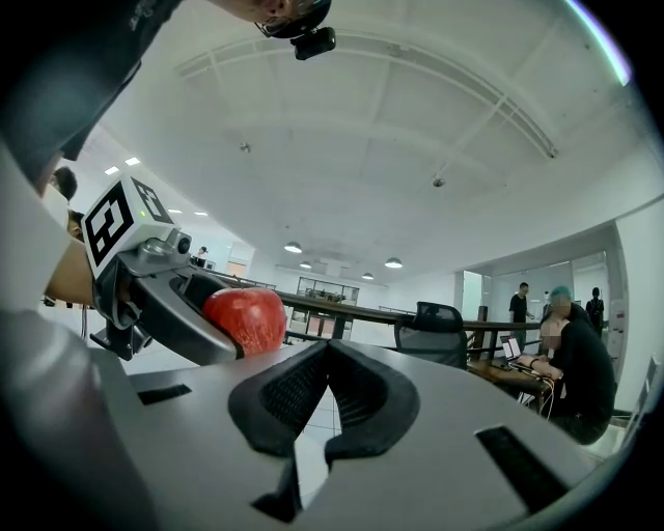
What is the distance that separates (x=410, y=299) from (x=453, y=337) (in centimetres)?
466.8

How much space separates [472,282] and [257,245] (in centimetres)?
676.8

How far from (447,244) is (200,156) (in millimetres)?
6126

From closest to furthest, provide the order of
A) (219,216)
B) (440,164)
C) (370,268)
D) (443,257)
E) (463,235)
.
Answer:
(440,164)
(463,235)
(443,257)
(219,216)
(370,268)

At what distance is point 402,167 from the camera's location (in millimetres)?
2453

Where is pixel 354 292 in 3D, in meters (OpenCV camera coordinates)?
(0.896, 1.270, 6.247)

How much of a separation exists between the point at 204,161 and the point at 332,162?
2.994 m

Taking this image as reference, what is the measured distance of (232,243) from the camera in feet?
17.342

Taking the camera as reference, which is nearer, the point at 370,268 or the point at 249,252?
the point at 249,252

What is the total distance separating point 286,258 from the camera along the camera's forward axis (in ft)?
21.481

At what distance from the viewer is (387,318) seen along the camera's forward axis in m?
0.868

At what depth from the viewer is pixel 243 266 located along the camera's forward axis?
512.3cm

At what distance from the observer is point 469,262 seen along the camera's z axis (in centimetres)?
261.7

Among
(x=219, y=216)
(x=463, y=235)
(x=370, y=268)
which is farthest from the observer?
(x=370, y=268)

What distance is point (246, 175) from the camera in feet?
10.490

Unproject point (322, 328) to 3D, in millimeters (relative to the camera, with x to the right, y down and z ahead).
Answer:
(-451, 3034, 6829)

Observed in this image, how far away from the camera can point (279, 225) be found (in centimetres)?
519.6

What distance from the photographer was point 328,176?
305.8 centimetres

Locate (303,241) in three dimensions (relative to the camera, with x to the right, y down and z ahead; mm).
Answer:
(-1167, -836, 6334)

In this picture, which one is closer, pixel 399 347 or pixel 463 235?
pixel 399 347

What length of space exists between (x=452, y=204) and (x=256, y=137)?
13.884ft

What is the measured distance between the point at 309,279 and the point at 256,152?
15.860ft
